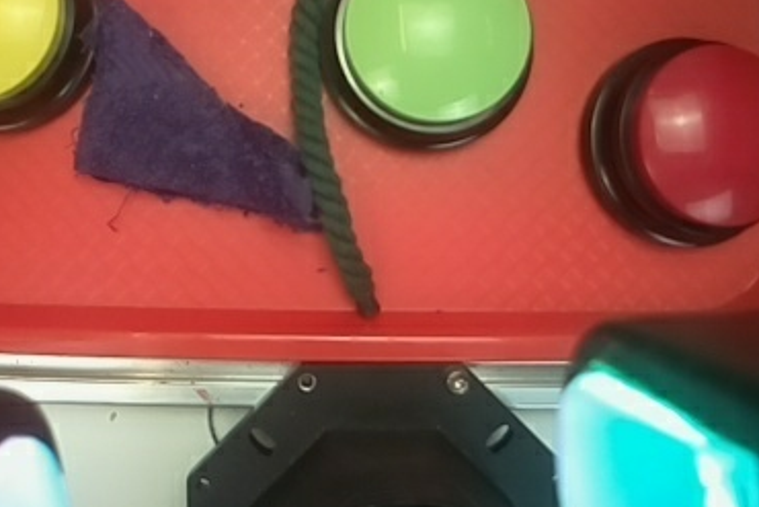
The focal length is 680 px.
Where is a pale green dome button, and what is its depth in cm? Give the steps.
Pixel: (429, 33)
Opposite edges: (329, 42), (532, 42)
Apparent size = 532 − 329 = 203 px
Actual size ≈ 7.9 cm
Depth = focal length × actual size / apparent size = 680 × 7.9 / 203 = 26.5 cm
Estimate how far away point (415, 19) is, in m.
0.26
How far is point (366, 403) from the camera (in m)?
0.26
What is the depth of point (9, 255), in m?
0.28
